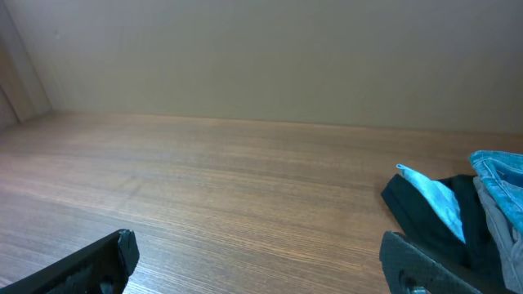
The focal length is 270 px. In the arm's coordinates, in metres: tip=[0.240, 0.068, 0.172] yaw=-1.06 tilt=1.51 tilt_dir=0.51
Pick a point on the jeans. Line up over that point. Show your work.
Jeans: at (499, 173)
Where the gripper would land: below the image
Error right in the image ≈ 0.310 m
Error up in the image ≈ 0.226 m
Image right, in the arm's axes = (cos(yaw), sin(yaw)) = (cos(-1.06), sin(-1.06)) = (0.489, -0.872)
Image up, in the arm's axes = (-sin(yaw), cos(yaw)) = (0.872, 0.489)
Move = error right * image right + error up * image up = 0.310 * (0.489, -0.872) + 0.226 * (0.872, 0.489) = (0.349, -0.160) m
New position = tip + move = (0.240, 0.068) + (0.349, -0.160) = (0.589, -0.092) m
Distance to move = sqrt(0.349^2 + (-0.160)^2) = 0.384 m
Lined up before moving (within 0.02 m)? 0.384 >= 0.02, so no
